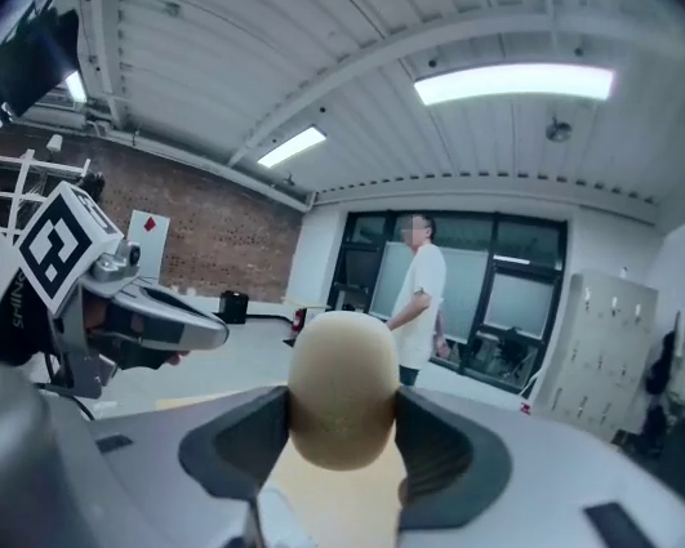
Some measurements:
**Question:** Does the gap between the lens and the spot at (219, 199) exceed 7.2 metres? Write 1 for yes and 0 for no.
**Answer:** 0

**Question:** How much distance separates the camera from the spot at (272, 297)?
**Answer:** 4.18 metres.

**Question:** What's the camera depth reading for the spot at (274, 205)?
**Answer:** 3.95 metres.

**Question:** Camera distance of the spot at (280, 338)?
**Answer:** 3.25 metres.

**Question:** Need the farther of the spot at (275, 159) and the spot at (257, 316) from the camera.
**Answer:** The spot at (257, 316).

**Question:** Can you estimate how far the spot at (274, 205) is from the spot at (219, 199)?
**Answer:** 1.11 metres.

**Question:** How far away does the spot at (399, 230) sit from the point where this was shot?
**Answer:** 3.27 metres.

